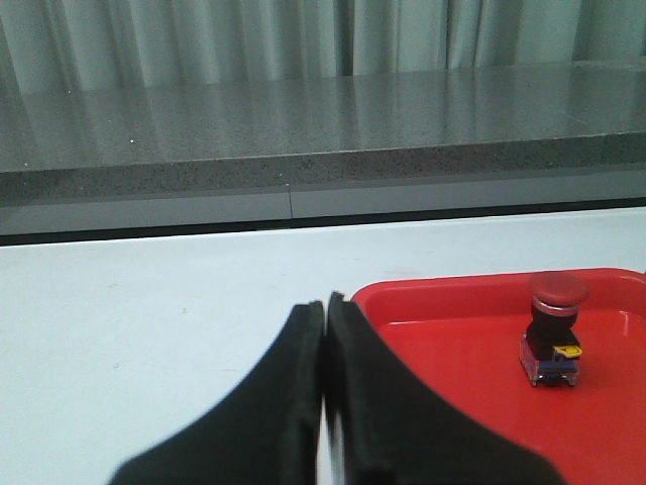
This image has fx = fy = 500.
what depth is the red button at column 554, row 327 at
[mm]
About 337 mm
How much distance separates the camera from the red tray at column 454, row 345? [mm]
About 400 mm
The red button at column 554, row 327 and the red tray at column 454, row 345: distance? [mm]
About 85 mm
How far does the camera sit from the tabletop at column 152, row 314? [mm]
About 469 mm
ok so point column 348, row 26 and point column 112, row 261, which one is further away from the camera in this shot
Point column 348, row 26
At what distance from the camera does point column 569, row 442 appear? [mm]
About 311 mm
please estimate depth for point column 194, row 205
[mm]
About 610 mm
